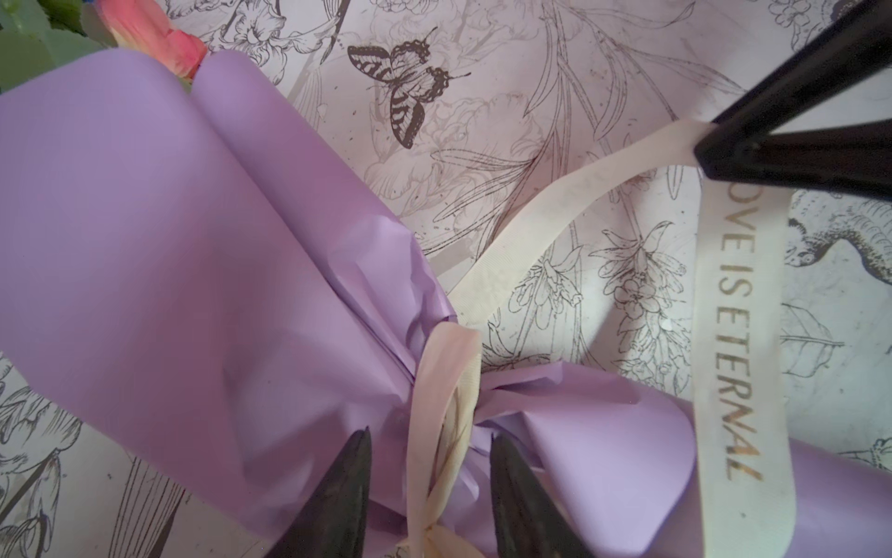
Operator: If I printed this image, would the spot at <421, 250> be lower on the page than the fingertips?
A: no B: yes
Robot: A: no
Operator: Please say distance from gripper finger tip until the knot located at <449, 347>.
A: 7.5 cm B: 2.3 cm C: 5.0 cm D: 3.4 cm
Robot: D: 3.4 cm
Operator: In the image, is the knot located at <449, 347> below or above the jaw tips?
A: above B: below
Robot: A: above
